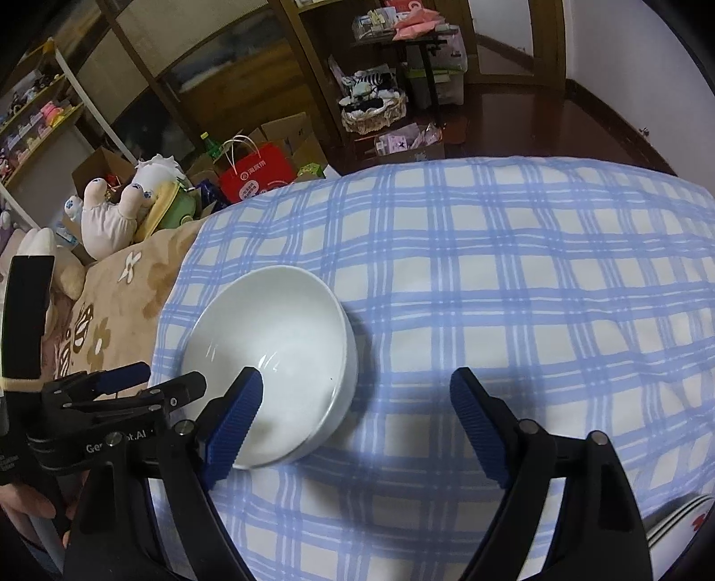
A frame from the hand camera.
At what distance from the camera does the spot at (122, 320) appear, in m? Digits only.
Answer: 0.328
Depth of the spot at (233, 510) from the viewer, in m? Digits only.
Answer: 0.152
Between the spot at (467, 257) and the spot at (560, 341), what's the distance, in m? Digits only.
Answer: 0.093
Tell me the distance between the camera and the spot at (449, 72). [m] Digits only.
Answer: 0.905
closest to cam between the spot at (560, 341) and the spot at (289, 205)?
Answer: spot at (560, 341)
What distance is the spot at (437, 87) from the camera at, in m? Digits only.
Answer: 0.985
From where this photo was taken, how far away is the spot at (467, 257), in m? Digits only.
Answer: 0.194
